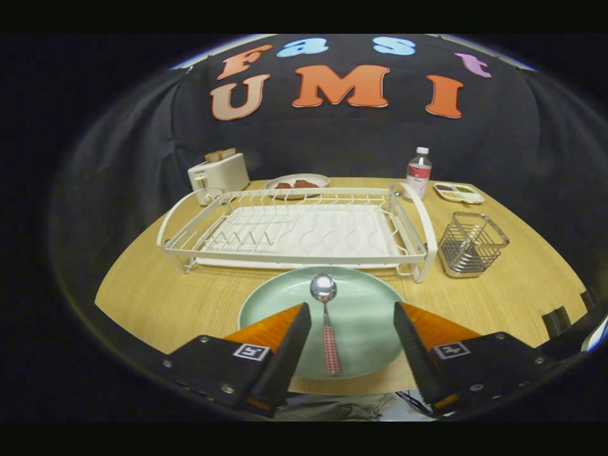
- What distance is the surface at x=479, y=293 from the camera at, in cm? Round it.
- 22 centimeters
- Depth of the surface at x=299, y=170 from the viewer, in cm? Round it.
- 83 centimeters
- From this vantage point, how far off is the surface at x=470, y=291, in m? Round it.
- 0.23 meters
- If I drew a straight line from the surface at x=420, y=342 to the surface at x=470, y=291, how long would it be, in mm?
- 251 millimeters
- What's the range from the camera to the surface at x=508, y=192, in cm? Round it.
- 59 centimeters
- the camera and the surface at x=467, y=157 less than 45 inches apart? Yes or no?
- yes
